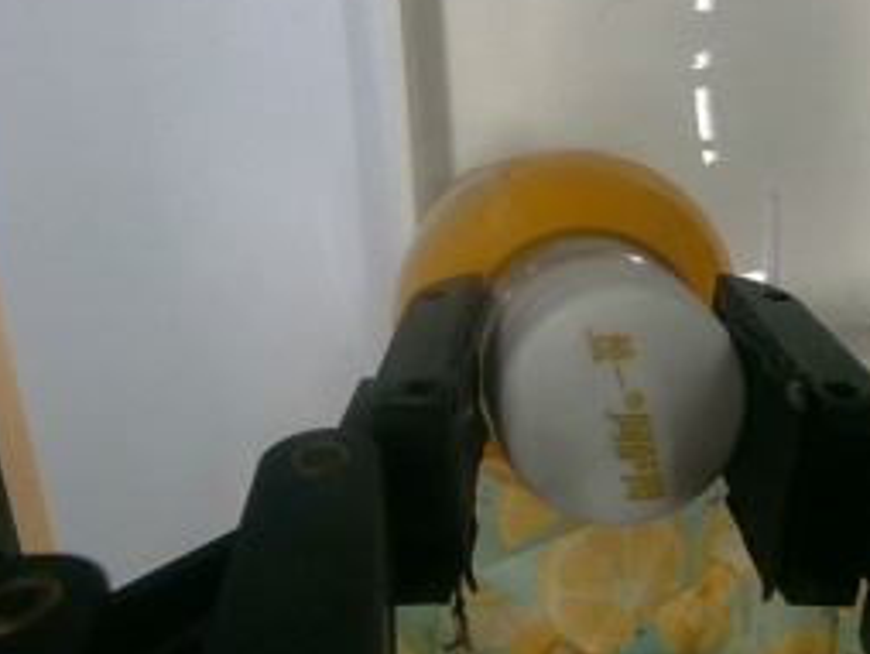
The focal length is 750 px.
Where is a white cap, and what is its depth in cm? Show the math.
Pixel: (618, 392)
Opposite edges: (491, 381), (741, 381)
Span in the image = 741 − 491 = 250 px
Physical span ≈ 3.0 cm
Distance from the camera = focal length × physical span ÷ span in the image = 750 × 3.0 ÷ 250 = 9.0 cm
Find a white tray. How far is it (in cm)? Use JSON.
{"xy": [607, 11], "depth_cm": 25.7}
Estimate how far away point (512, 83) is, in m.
0.258
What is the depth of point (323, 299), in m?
0.269
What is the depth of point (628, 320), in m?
0.087
